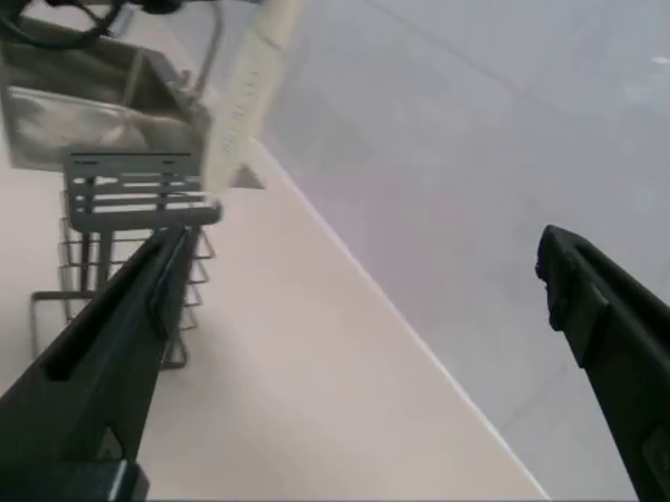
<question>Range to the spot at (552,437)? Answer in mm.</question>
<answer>~635 millimetres.</answer>
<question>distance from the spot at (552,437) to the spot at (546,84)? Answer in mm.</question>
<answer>~476 millimetres.</answer>
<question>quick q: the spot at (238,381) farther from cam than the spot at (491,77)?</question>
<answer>Nope.</answer>
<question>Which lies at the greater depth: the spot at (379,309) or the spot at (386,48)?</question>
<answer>The spot at (386,48).</answer>
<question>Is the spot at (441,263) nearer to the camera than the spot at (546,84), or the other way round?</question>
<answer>The spot at (546,84).</answer>
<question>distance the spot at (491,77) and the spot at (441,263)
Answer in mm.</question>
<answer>~293 millimetres.</answer>
